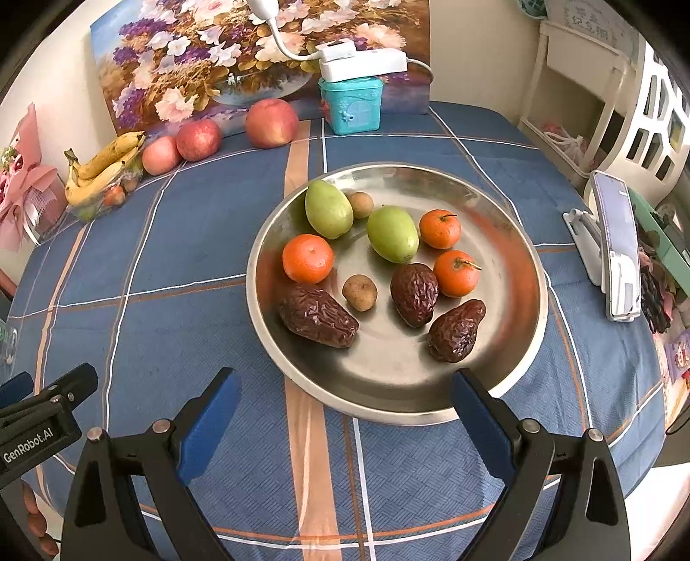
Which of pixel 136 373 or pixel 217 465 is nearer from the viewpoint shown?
pixel 217 465

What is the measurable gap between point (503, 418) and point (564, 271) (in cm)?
23.0

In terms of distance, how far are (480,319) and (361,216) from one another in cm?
13.7

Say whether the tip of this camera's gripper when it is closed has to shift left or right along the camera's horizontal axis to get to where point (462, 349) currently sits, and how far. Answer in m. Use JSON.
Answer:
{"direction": "right", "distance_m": 0.074}

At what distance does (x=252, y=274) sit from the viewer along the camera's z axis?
0.597ft

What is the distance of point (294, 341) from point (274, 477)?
96mm

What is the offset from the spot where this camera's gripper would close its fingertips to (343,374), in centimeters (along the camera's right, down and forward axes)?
(-0.1, 1.5, 4.1)

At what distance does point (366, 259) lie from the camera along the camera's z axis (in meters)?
0.220

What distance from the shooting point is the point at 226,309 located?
20.4 cm

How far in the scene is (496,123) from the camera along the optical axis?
1.190 ft

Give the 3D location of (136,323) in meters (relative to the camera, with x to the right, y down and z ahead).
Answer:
(-0.205, 0.027, 0.202)

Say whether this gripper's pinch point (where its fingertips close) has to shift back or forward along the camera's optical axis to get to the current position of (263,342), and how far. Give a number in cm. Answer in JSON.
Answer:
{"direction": "forward", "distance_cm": 2.7}

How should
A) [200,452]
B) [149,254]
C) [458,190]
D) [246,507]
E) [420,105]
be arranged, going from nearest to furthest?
1. [200,452]
2. [246,507]
3. [458,190]
4. [149,254]
5. [420,105]

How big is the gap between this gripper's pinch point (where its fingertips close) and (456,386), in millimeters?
55

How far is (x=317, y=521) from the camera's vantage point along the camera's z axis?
0.124 m

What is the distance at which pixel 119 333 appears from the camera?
19.8 cm

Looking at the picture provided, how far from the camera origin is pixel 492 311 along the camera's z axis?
0.187m

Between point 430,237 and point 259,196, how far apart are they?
0.182 m

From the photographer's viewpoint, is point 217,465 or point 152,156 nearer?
point 217,465

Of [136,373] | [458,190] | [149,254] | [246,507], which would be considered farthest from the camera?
[149,254]

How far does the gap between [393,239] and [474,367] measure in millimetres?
111

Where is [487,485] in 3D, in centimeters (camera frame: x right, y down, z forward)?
(9.8, 12.8, 12.5)

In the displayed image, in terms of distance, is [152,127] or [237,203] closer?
[237,203]

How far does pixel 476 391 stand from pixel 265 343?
12.0cm

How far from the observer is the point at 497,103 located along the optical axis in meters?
0.385

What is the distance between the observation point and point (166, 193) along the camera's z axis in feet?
0.963

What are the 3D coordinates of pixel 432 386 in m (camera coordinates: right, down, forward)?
(0.060, 0.060, 0.164)
